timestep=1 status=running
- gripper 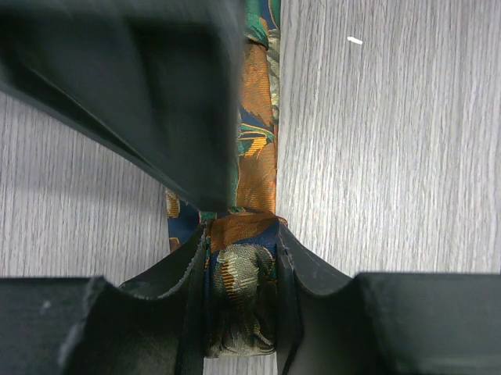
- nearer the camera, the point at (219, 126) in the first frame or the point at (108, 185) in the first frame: the point at (219, 126) in the first frame
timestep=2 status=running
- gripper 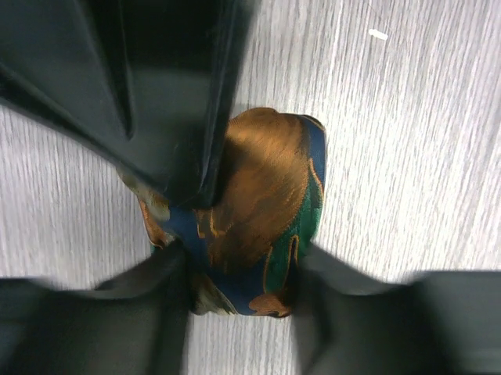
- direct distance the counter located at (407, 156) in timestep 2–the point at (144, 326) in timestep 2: 13.6 centimetres
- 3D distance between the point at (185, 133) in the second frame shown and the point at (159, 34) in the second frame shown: 2.4 centimetres
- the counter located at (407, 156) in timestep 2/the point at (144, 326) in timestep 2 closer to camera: the point at (144, 326) in timestep 2
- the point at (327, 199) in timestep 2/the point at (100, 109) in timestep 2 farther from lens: the point at (327, 199) in timestep 2
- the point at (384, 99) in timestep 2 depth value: 14.2 centimetres
